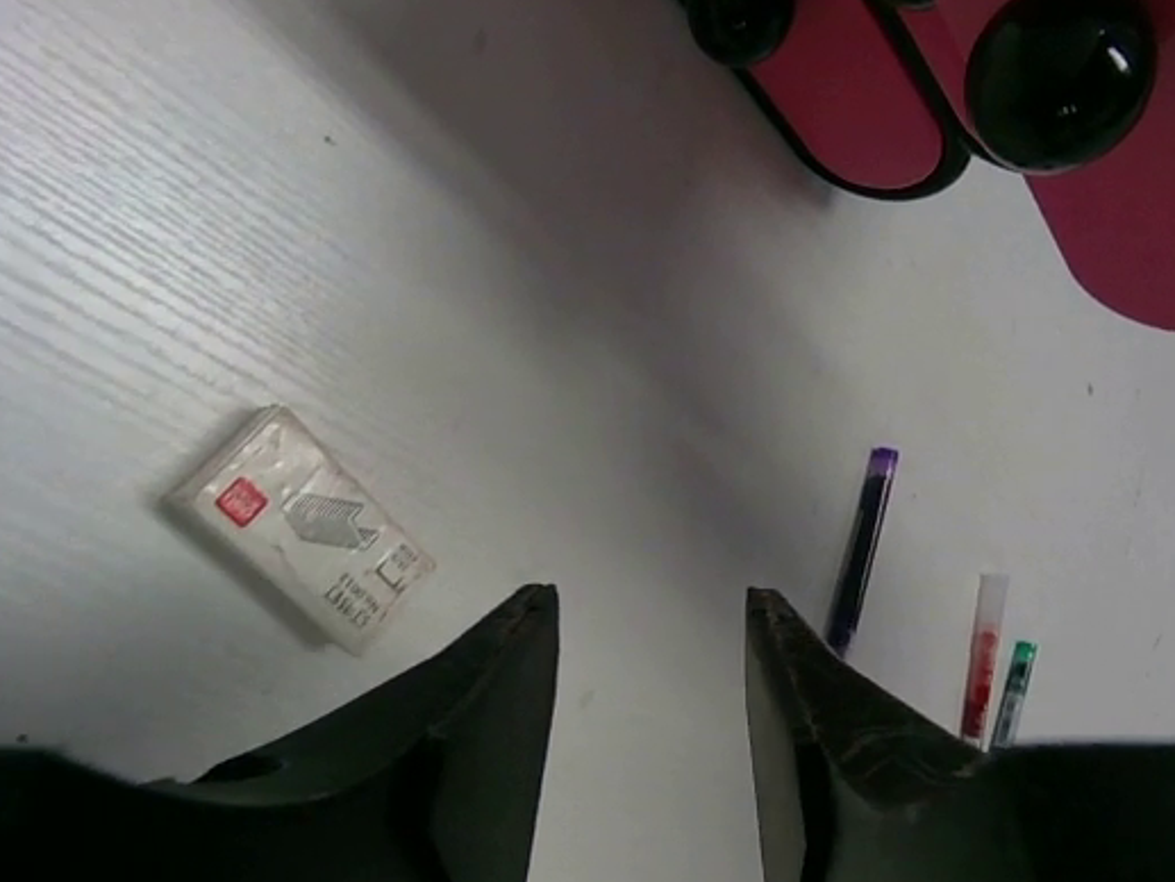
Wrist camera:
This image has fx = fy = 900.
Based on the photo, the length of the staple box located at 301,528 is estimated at 5.4 centimeters.
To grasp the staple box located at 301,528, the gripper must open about 2.9 centimeters.
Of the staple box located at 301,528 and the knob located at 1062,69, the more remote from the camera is the staple box.
